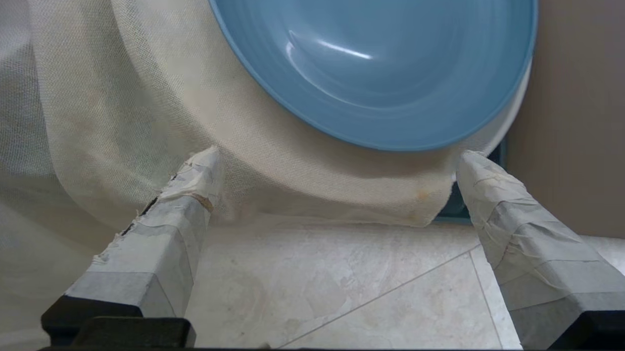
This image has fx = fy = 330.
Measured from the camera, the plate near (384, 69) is 0.191 m away.
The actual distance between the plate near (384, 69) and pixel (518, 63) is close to 0.083 m.
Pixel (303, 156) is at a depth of 0.174 m.
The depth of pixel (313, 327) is 0.660 m.
